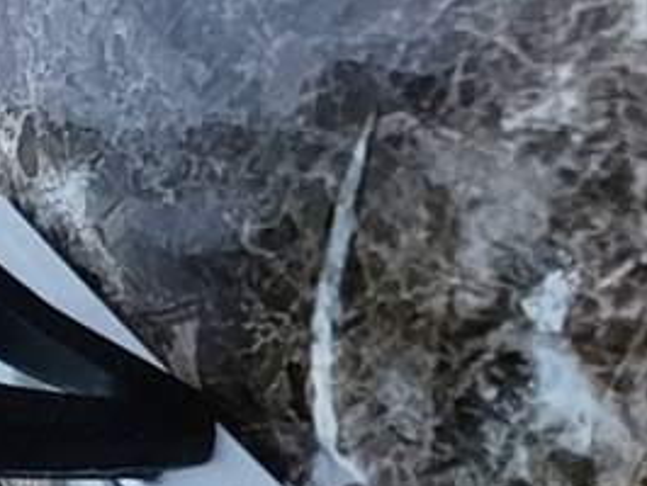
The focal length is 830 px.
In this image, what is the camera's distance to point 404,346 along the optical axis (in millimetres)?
97

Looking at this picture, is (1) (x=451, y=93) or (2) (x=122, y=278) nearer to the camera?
(1) (x=451, y=93)

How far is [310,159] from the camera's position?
107 millimetres

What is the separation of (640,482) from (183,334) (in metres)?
0.088

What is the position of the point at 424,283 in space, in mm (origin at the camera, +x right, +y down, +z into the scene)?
(11, 4, 93)

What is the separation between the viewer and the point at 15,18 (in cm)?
19.4

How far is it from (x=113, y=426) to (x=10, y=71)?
0.416 ft

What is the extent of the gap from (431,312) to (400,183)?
15 millimetres

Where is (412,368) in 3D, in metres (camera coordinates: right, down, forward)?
(0.010, 0.015, 0.097)

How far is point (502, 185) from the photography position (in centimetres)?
8.2

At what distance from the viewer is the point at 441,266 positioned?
9.0 cm

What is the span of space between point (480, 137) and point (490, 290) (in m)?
0.016

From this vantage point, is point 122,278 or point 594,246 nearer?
point 594,246

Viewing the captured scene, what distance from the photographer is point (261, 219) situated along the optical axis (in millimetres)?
118

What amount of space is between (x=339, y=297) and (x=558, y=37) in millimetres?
45

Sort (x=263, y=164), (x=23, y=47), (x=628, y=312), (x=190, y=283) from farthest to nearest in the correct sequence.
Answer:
(x=23, y=47) > (x=190, y=283) > (x=263, y=164) > (x=628, y=312)

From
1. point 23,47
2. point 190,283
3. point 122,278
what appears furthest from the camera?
point 23,47

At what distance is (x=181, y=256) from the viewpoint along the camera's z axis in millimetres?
138

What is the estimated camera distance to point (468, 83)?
84 mm

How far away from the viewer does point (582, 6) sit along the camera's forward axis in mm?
72

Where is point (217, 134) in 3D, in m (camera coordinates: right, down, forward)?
(-0.016, -0.016, 0.124)

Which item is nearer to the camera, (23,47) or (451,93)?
(451,93)

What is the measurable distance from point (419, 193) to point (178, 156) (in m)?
0.055
